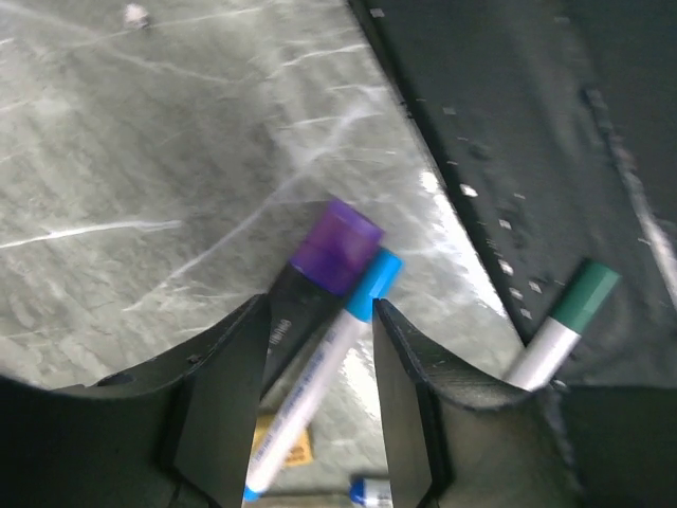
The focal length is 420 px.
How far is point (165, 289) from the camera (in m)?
0.183
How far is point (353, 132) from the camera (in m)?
0.170
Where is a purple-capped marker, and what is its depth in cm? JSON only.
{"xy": [332, 258], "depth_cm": 16.3}
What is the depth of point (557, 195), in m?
0.175
